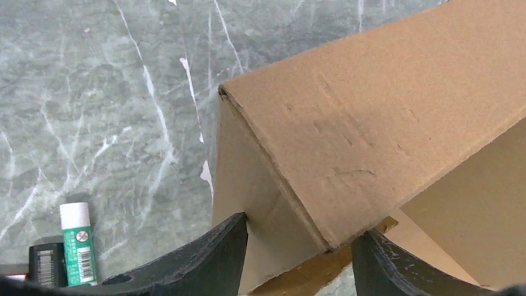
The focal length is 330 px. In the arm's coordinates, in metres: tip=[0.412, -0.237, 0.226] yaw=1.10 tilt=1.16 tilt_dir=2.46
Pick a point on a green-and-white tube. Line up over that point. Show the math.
Green-and-white tube: at (74, 210)
Where the gripper would land: (298, 220)
Error right in the image ≈ -0.120 m
Error up in the image ≈ 0.018 m
Image right, in the arm's axes = (cos(yaw), sin(yaw)) = (cos(1.10), sin(1.10)) = (0.454, 0.891)
Image up, in the arm's axes = (-sin(yaw), cos(yaw)) = (-0.891, 0.454)
Move = error right · image right + error up · image up = -0.120 · (0.454, 0.891) + 0.018 · (-0.891, 0.454) = (-0.071, -0.099) m
Goal = tip + move = (0.412, -0.237) + (-0.071, -0.099) = (0.341, -0.336) m
Length of the move = √((-0.071)² + (-0.099)²) = 0.122 m
Lined up to begin with (within 0.02 m)? 0.122 ≥ 0.02, so no
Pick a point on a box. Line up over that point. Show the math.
Box: at (444, 123)
Where the gripper would land: (298, 220)
Error right in the image ≈ 0.041 m
Error up in the image ≈ 0.037 m
Image right, in the arm's axes = (cos(yaw), sin(yaw)) = (cos(1.10), sin(1.10)) = (0.454, 0.891)
Image up, in the arm's axes = (-sin(yaw), cos(yaw)) = (-0.891, 0.454)
Move = error right · image right + error up · image up = 0.041 · (0.454, 0.891) + 0.037 · (-0.891, 0.454) = (-0.014, 0.053) m
Goal = tip + move = (0.412, -0.237) + (-0.014, 0.053) = (0.398, -0.184) m
Length of the move = √((-0.014)² + 0.053²) = 0.055 m
Lined up to begin with (within 0.02 m)? 0.055 ≥ 0.02, so no
